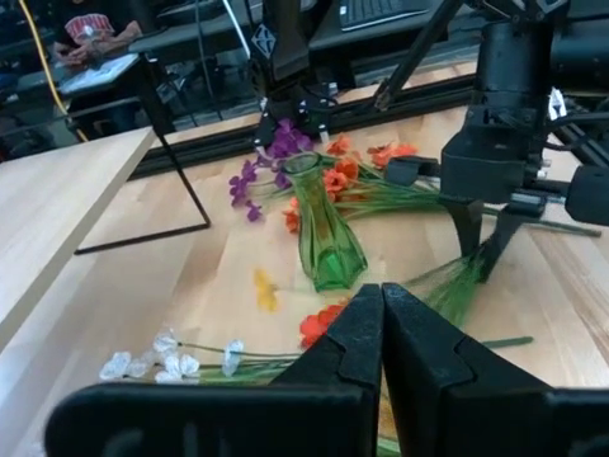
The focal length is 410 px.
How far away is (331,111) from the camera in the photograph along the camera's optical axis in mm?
683

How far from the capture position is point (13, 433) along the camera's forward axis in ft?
1.233

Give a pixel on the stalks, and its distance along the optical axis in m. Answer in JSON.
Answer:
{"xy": [464, 276], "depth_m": 0.351}

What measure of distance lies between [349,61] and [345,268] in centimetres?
69.1

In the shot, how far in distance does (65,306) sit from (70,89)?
5.266 feet

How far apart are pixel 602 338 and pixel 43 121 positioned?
7.490ft

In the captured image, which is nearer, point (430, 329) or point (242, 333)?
point (430, 329)

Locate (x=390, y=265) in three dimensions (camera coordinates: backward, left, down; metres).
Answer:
(-0.410, -0.087, 0.038)

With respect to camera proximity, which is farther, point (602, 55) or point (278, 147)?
point (278, 147)

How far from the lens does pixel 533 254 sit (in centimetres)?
37.1

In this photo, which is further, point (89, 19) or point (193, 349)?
point (89, 19)

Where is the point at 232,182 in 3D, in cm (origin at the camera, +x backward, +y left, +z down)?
(-60.9, 10.3, -6.7)

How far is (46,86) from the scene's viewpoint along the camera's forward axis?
195.3 centimetres

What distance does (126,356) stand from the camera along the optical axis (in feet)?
1.273

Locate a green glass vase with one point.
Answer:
(321, 229)

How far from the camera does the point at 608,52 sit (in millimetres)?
234

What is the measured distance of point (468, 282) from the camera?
13.78 inches

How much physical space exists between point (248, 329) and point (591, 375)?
284 mm

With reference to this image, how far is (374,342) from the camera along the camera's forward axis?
0.234ft
